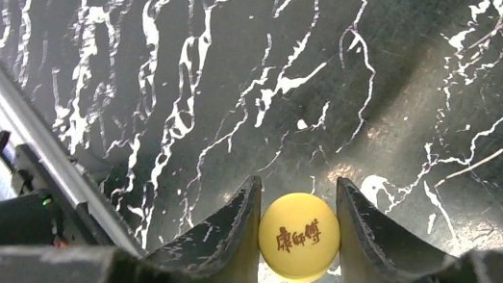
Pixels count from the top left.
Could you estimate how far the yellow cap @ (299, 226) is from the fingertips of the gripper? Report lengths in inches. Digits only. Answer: 1.0
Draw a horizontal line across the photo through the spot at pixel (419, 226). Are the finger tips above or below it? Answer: above
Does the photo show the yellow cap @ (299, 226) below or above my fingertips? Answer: below
